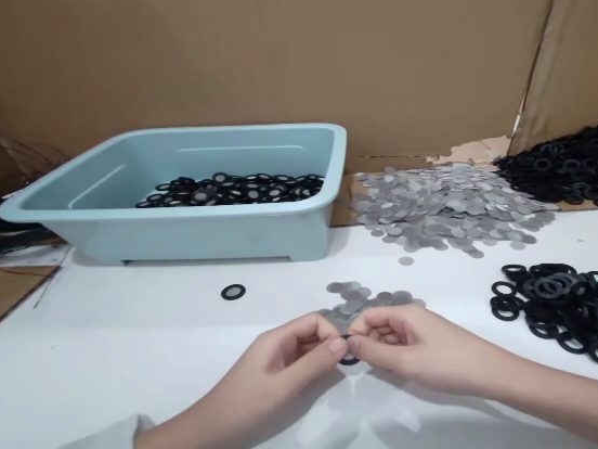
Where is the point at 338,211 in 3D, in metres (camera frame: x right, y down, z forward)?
(0.056, -0.024, 0.481)

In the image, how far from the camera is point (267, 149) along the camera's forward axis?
511 millimetres

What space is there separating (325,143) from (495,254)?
29.8 cm

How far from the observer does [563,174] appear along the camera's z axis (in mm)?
443

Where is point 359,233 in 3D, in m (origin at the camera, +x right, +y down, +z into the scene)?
(0.078, 0.015, 0.435)

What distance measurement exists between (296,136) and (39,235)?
346 mm

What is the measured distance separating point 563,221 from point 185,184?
0.533 metres

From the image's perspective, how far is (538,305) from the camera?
0.287m

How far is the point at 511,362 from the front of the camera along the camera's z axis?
0.614 feet

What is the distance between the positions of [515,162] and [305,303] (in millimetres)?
417

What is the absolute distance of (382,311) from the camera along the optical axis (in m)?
0.246

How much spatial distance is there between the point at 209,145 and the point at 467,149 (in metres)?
0.427

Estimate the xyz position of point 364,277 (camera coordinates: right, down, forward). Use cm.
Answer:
(7.1, 7.5, 36.7)

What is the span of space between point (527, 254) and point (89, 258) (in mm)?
505

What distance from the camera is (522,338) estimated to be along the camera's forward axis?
274 millimetres

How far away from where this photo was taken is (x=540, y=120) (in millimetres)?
467

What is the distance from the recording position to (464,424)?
23.3cm

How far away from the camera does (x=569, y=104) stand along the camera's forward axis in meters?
0.441
